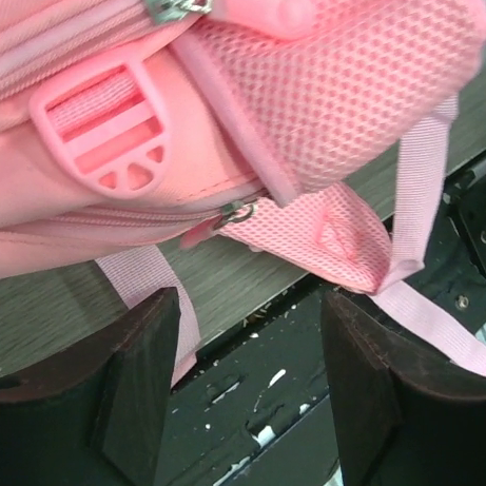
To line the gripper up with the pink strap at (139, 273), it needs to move 5.7 cm left.
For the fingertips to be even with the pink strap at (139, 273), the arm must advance 6.0 cm.
